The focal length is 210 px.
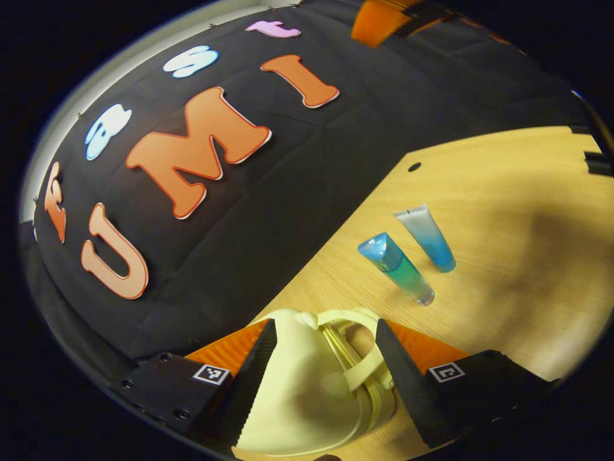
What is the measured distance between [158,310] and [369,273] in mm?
725

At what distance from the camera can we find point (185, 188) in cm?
53.9

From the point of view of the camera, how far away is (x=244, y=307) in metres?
0.680

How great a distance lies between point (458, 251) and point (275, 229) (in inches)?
21.30

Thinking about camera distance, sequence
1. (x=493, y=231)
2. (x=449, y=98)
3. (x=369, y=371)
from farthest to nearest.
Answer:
(x=449, y=98), (x=493, y=231), (x=369, y=371)

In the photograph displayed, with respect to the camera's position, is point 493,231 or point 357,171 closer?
point 493,231

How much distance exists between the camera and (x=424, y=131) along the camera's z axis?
1.854 feet

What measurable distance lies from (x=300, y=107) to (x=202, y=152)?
13.76 inches

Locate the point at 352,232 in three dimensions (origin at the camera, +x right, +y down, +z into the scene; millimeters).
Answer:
(148, 8, 649)

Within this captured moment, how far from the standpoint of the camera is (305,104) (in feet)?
1.816

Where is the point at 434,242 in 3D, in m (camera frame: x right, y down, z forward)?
(0.172, 0.018, 0.239)

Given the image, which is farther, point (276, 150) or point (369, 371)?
point (276, 150)

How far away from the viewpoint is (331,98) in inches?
21.73

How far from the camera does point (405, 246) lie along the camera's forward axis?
40.1cm

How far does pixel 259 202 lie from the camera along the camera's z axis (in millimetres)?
643

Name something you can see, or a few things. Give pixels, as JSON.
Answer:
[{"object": "wooden table", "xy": [510, 192]}, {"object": "pale yellow suitcase", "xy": [299, 390]}]

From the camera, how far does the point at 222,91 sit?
1.630 feet

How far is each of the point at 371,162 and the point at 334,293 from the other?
0.590 meters
